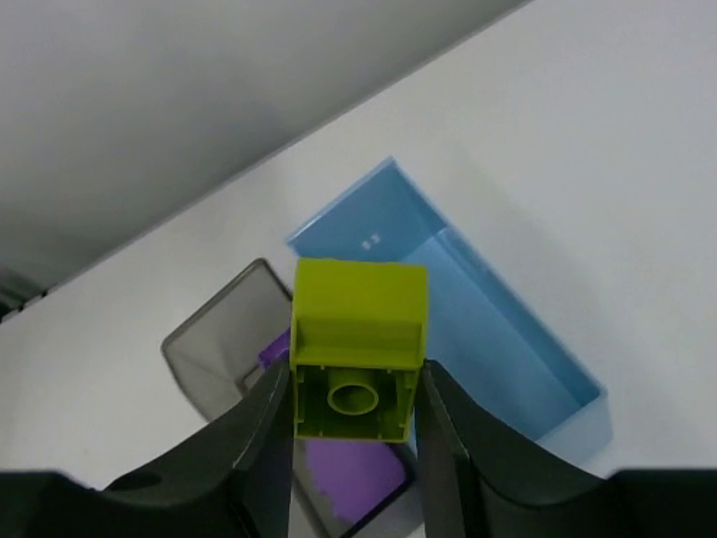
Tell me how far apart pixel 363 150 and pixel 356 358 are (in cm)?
31.6

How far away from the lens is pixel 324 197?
0.421 m

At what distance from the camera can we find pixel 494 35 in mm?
428

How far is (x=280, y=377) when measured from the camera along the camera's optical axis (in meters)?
0.127

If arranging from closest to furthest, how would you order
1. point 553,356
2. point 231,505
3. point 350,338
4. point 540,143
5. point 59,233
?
1. point 231,505
2. point 350,338
3. point 553,356
4. point 540,143
5. point 59,233

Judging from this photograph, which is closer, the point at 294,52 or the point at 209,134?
the point at 294,52

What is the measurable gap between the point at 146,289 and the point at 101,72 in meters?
0.188

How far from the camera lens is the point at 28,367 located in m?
0.473

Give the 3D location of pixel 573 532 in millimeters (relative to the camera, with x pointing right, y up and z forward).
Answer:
(17, -21, 45)

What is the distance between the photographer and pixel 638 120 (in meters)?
0.340

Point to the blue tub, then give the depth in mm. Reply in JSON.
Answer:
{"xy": [487, 320], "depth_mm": 315}

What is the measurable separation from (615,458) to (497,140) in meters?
0.214

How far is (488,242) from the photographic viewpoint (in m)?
0.343

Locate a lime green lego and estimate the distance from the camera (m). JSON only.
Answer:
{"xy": [357, 350], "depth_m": 0.134}

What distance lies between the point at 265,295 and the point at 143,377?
0.147 m

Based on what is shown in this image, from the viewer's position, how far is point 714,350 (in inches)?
10.32

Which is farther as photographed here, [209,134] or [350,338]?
[209,134]

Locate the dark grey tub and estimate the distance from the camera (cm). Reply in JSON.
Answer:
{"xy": [216, 350], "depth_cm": 34.7}

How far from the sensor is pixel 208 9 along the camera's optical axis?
0.464 meters

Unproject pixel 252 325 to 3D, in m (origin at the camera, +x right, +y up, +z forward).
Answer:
(-0.064, -0.035, 0.346)
